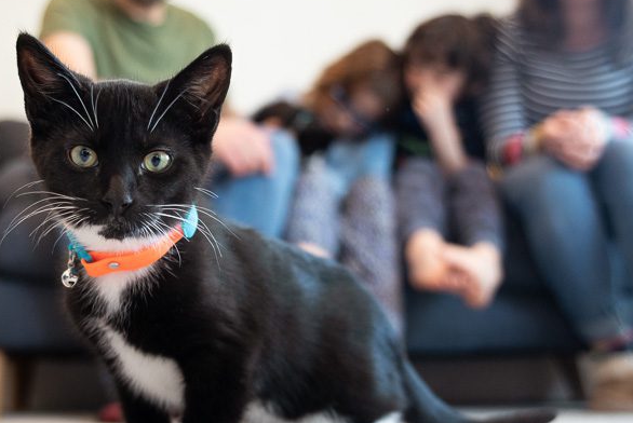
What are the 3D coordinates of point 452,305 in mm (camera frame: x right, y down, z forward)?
(321, 226, 1782)

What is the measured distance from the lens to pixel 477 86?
2.02m

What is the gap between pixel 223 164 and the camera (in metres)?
1.55

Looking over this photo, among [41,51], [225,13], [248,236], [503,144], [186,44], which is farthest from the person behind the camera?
[225,13]

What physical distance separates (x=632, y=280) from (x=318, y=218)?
2.41ft

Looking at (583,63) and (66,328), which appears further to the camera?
(583,63)

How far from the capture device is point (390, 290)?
162 cm

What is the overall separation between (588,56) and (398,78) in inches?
20.3

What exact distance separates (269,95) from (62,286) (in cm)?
206

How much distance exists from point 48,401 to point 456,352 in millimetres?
1305

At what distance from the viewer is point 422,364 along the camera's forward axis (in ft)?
7.31

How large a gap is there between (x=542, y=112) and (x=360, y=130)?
507 millimetres

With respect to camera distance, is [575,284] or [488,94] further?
[488,94]

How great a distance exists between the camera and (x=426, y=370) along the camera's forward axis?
2298mm

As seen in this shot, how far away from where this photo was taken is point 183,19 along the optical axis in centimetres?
171

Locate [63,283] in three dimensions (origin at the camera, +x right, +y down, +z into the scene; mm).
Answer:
(-266, 76, 738)

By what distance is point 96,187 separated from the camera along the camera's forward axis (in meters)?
0.65

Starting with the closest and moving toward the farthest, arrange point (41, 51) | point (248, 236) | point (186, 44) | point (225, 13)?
point (41, 51), point (248, 236), point (186, 44), point (225, 13)

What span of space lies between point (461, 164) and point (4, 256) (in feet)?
3.74

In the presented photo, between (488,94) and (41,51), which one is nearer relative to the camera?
(41,51)

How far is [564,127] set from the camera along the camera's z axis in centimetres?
174

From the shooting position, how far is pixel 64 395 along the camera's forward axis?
2276 millimetres

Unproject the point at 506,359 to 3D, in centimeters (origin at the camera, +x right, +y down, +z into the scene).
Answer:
(61, 48, 244)
